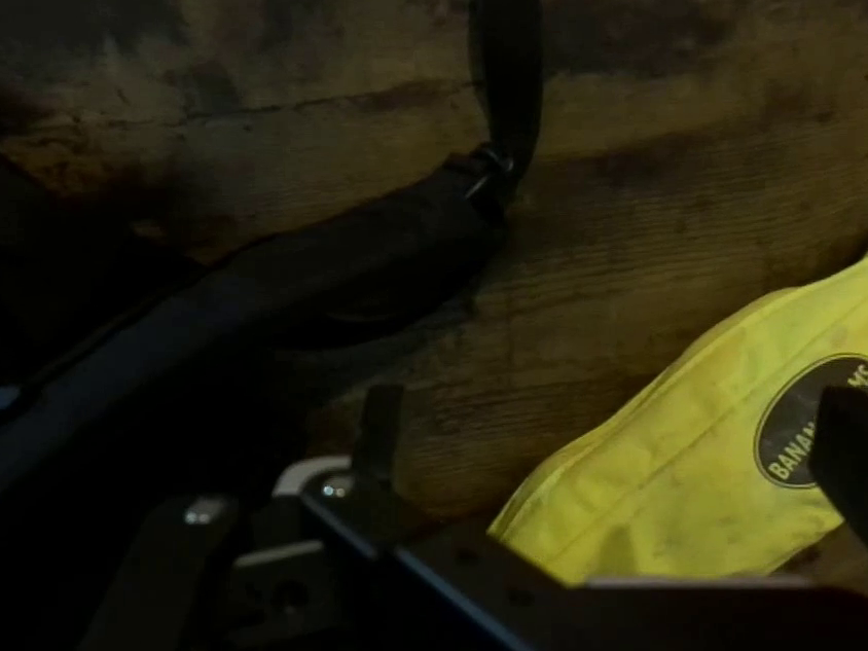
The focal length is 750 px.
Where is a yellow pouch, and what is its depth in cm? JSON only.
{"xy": [677, 494], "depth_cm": 25.7}
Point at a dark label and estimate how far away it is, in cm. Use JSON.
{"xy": [786, 432], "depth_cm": 24.7}
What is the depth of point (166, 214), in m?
0.268
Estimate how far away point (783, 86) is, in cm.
26.4
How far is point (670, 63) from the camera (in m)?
0.260
